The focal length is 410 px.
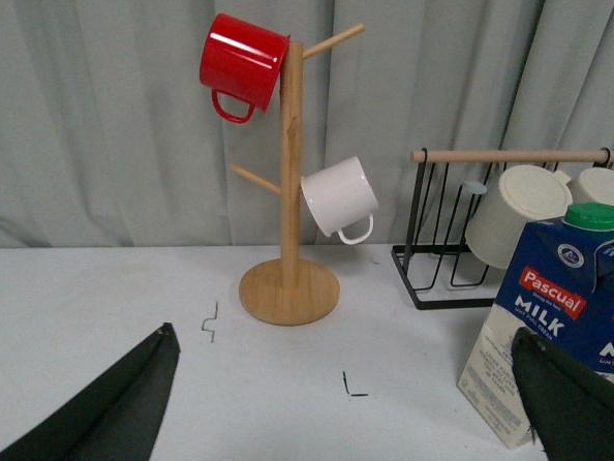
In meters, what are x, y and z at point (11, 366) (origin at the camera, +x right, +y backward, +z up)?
(-0.299, -0.404, -0.138)

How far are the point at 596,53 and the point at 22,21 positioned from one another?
639 millimetres

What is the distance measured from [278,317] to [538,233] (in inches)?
10.85

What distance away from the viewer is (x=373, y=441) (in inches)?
13.53

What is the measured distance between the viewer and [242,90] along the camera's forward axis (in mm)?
375

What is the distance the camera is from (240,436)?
34.6 centimetres

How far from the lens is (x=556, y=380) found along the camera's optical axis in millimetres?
83

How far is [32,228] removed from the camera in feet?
1.89

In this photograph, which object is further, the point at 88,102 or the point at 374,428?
the point at 88,102

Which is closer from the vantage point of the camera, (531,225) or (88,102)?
(531,225)

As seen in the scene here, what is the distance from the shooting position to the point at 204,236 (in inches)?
23.33

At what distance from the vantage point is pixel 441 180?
538mm

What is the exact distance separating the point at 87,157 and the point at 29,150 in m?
0.06

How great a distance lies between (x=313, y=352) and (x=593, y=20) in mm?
476

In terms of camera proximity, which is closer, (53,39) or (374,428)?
(374,428)

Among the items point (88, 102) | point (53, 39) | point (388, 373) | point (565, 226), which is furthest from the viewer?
point (88, 102)

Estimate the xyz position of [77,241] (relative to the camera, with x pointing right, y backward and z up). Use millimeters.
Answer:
(-335, -591, -16)

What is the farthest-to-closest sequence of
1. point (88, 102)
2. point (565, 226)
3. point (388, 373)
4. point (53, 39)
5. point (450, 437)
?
point (88, 102), point (53, 39), point (388, 373), point (450, 437), point (565, 226)

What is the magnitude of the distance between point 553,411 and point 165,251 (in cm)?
57.4

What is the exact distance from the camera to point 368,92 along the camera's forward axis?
1.568 feet

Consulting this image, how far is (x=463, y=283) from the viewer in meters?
0.53

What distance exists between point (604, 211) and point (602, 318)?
0.07m

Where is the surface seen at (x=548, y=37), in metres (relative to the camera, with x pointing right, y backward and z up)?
(0.271, -0.473, 0.217)
